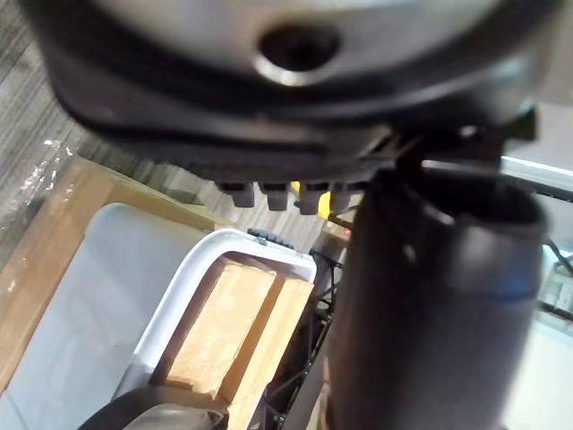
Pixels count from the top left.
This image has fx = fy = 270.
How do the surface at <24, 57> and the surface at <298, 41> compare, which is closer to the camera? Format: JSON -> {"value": "surface at <298, 41>"}
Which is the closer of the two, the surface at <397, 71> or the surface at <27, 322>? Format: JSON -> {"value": "surface at <397, 71>"}
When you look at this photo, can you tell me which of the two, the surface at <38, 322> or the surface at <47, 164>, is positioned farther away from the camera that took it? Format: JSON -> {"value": "surface at <47, 164>"}
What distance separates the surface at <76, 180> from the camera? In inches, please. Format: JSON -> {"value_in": 25.4}
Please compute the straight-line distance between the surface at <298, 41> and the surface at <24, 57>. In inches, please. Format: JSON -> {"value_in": 32.8}
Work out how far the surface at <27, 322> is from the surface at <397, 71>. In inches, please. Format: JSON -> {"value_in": 33.2}
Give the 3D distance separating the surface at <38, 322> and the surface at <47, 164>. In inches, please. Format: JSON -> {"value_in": 14.7}
